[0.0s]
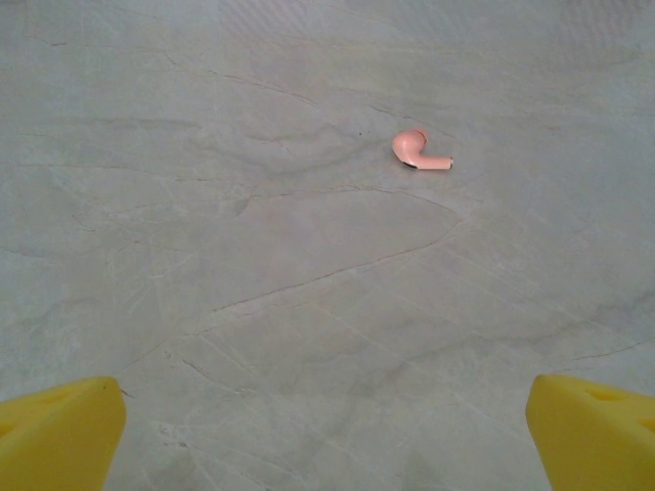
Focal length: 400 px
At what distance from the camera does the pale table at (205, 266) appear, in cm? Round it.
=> ~16 cm
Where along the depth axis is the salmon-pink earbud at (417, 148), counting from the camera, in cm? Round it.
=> ~20 cm
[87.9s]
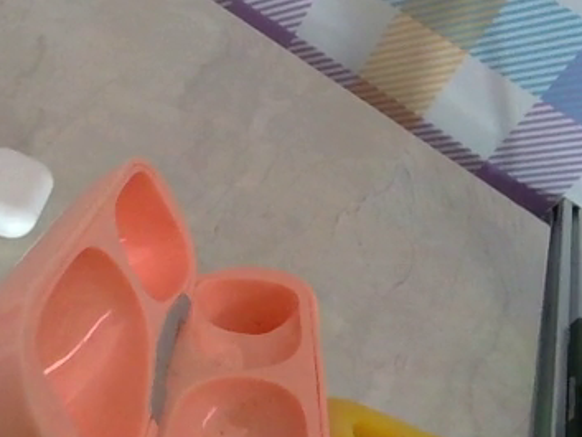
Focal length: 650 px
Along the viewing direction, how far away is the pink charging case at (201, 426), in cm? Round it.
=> ~7 cm
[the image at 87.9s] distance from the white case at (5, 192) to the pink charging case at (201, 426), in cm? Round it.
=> ~31 cm
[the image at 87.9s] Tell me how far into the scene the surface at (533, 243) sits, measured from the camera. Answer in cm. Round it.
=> ~64 cm
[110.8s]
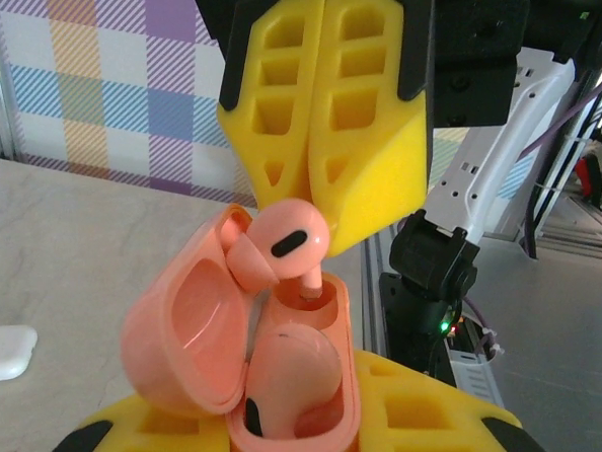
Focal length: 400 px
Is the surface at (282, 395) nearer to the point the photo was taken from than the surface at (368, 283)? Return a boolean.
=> True
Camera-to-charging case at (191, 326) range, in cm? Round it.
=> ~6 cm
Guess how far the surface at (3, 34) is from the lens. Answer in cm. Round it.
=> ~70 cm
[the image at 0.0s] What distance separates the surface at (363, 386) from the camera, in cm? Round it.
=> ~14 cm
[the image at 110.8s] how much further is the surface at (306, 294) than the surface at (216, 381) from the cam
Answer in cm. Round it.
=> ~4 cm
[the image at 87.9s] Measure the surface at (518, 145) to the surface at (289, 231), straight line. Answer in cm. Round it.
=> ~37 cm
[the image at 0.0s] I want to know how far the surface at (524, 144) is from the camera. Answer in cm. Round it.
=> ~22 cm
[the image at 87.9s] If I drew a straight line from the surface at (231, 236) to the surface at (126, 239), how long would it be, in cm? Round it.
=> ~35 cm
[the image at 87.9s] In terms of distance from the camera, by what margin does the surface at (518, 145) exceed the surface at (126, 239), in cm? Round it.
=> ~64 cm
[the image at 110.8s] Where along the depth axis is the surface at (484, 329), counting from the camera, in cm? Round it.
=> ~51 cm
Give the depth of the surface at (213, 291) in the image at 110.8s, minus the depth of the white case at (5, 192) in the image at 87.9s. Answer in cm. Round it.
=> -28 cm
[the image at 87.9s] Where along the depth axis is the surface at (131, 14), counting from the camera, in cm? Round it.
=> ~59 cm
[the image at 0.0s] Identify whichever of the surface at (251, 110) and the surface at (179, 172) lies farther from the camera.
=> The surface at (251, 110)
